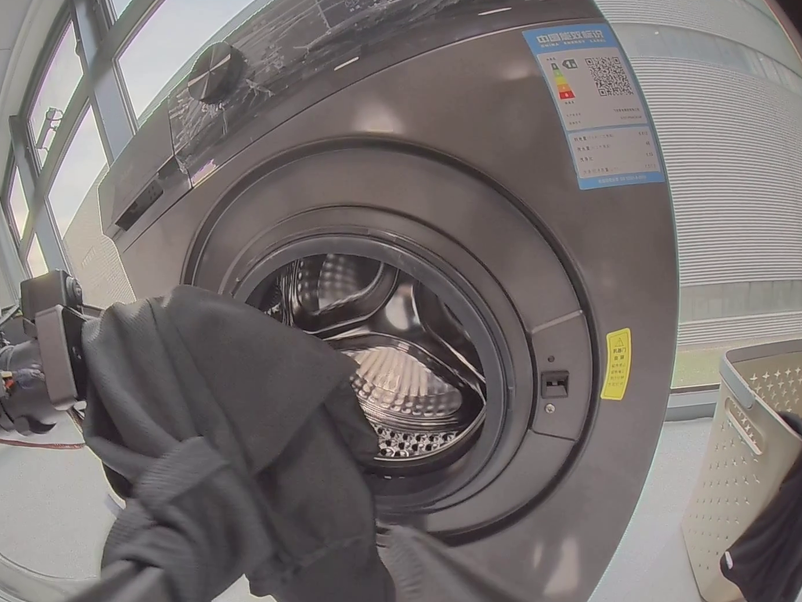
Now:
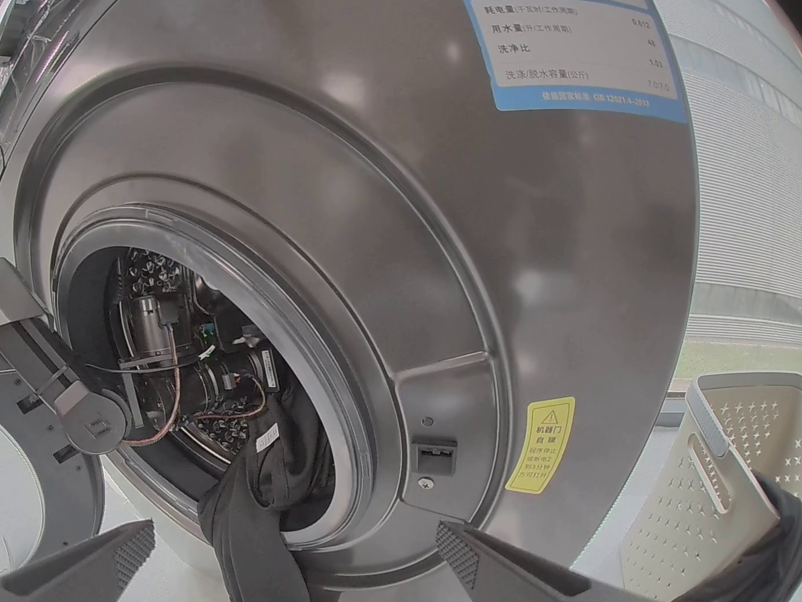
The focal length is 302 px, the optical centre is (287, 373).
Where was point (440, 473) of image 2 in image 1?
[559, 397]
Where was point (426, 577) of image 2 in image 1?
[545, 507]
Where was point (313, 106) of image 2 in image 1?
[493, 180]
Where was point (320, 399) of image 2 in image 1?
[483, 352]
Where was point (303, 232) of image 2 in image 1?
[480, 247]
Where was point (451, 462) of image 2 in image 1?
[565, 387]
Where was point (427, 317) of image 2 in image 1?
[549, 292]
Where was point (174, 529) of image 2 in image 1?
hidden
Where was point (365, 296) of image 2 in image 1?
[515, 282]
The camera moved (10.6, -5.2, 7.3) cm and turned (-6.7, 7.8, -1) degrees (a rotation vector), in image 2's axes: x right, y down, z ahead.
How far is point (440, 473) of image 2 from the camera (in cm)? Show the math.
Same point in image 1: (559, 397)
Lens distortion: too large to triangulate
Depth ≈ 14.2 cm
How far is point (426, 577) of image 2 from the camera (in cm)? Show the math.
Same point in image 1: (545, 507)
Lens distortion: too large to triangulate
Depth ≈ 19.2 cm
